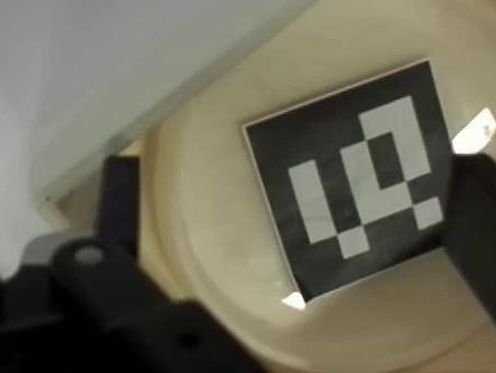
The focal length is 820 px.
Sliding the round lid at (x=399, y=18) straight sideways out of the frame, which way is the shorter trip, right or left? right
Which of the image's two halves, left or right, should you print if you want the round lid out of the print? left
